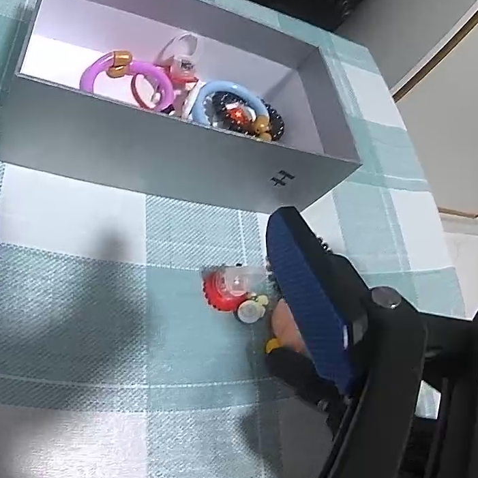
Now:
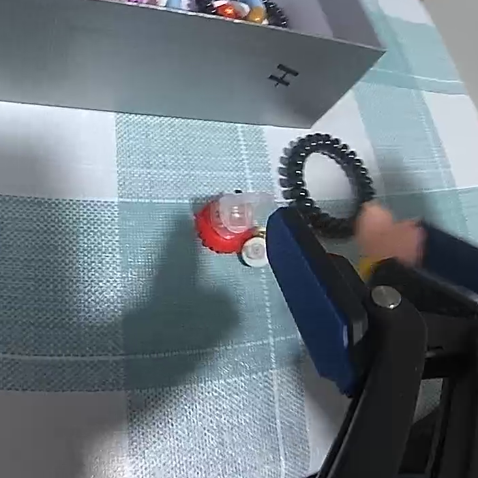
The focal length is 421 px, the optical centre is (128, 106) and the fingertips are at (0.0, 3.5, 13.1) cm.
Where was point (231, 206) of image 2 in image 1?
[233, 275]
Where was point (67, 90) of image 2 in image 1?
[109, 172]
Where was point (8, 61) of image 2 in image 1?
[72, 146]
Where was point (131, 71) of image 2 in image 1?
[168, 166]
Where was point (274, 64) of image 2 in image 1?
[276, 170]
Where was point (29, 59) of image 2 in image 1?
[90, 148]
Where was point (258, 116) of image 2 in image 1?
[255, 206]
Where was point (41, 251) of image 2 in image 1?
[81, 299]
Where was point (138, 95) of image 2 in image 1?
[165, 183]
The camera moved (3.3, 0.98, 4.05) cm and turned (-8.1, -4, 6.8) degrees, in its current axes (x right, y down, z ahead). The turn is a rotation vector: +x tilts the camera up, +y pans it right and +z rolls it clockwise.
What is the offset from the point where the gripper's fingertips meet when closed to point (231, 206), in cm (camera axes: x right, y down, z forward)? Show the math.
Same point in image 1: (233, 275)
Lens distortion: too large to triangulate
Depth: about 15.3 cm
Right of the camera: about 3.9 cm
Down from the camera: about 3.8 cm
From the fingertips = (right, down, depth) - fingertips = (3.9, 3.8, 15.3) - (0.0, 3.5, 13.1) = (3.9, 0.3, 2.2) cm
Is that point where the fingertips would close? no
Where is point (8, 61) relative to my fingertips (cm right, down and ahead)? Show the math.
Same point in image 1: (72, 146)
Lens distortion: small
Corrected for the turn = (72, 146) rotated by (8.1, 4, -6.8) degrees = (103, 91)
Shift in x = 103 - 8 = 95 px
Pixels from centre = 103 - 128 = -25 px
Depth = (focal length * move right - pixels from centre * move ahead) / shift = (421 * 3.3 - (-25) * 4.05) / 95 = (1389.3 - (-101.25)) / 95 = 1490.55 / 95 = 15.7 cm
Right of the camera: about -4.6 cm
Down from the camera: about -1.8 cm
From the fingertips = (right, down, depth) - fingertips = (-4.6, -1.8, 15.7) - (0.0, 3.5, 13.1) = (-4.6, -5.3, 2.6) cm
Is that point where the fingertips would close? no
